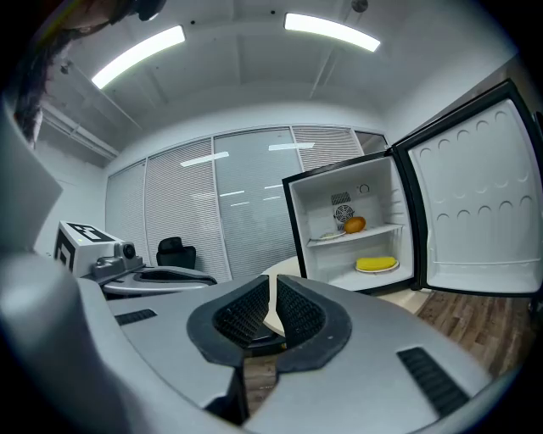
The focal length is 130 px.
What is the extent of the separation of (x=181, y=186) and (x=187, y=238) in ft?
2.114

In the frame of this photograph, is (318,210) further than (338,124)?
No

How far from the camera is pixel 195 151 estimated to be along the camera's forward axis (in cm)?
144.4

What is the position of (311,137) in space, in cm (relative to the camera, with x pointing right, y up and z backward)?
(55.0, 109.2, -161.8)

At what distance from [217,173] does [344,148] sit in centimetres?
181.7

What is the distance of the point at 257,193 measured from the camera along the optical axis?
1.451 m

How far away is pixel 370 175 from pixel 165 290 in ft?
2.188

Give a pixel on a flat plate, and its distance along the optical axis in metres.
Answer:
(333, 236), 0.454 metres

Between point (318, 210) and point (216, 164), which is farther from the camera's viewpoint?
point (216, 164)

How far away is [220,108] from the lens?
5.002 feet

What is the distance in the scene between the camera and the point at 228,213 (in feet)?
4.592

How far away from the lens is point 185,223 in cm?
134.4

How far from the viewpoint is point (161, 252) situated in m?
1.144

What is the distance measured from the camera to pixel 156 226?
129.4 cm

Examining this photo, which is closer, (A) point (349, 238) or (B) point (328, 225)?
(A) point (349, 238)

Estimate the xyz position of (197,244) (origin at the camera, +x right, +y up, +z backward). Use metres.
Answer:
(-0.869, -0.344, -1.331)

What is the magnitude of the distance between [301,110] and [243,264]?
7.564 feet

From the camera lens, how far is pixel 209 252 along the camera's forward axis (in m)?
1.334
